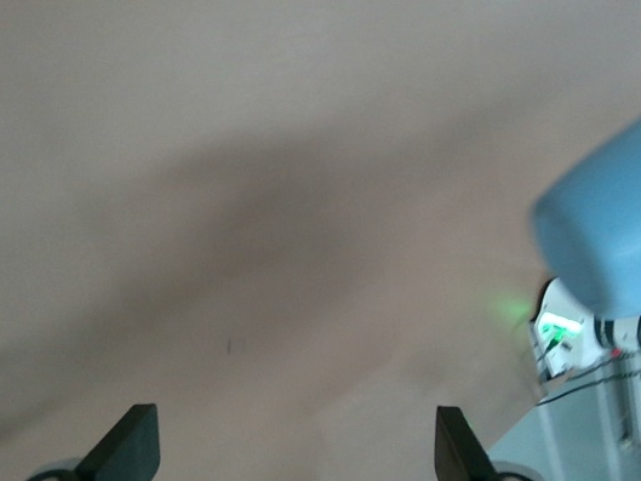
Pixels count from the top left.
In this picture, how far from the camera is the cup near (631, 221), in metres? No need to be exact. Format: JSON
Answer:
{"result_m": 0.28}
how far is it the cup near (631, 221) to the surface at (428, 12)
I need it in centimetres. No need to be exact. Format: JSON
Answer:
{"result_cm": 58}
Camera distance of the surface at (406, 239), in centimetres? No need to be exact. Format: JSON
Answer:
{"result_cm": 76}
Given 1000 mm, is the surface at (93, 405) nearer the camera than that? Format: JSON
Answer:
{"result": true}
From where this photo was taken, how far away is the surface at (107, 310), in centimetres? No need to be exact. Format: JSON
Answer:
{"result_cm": 54}
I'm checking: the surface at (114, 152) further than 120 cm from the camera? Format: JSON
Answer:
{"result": false}
